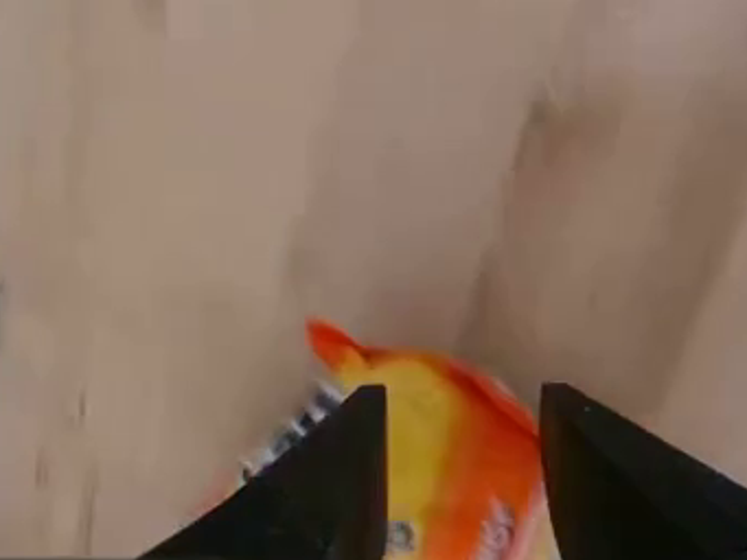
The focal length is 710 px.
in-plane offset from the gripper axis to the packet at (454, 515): Left: 0.002 m, down: 0.028 m.
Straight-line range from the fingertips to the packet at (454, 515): 0.031 m.
